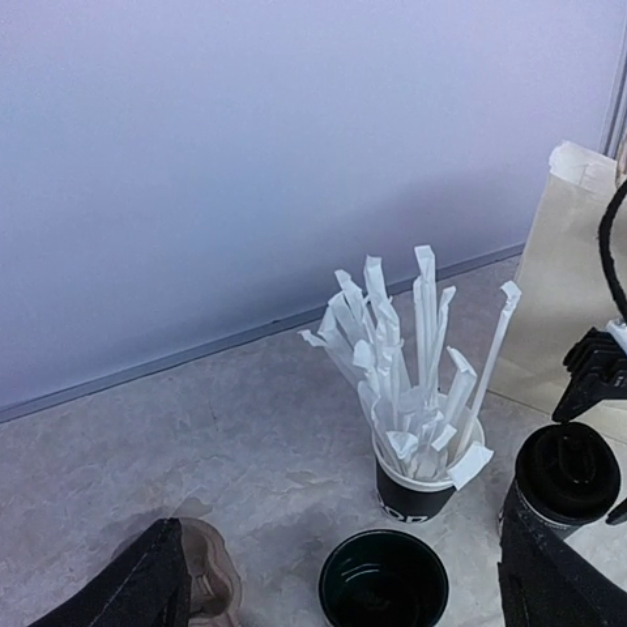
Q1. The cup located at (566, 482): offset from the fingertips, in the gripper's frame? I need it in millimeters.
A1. right 167 mm, down 153 mm, forward 147 mm

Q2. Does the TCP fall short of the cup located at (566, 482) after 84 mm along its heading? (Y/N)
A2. Y

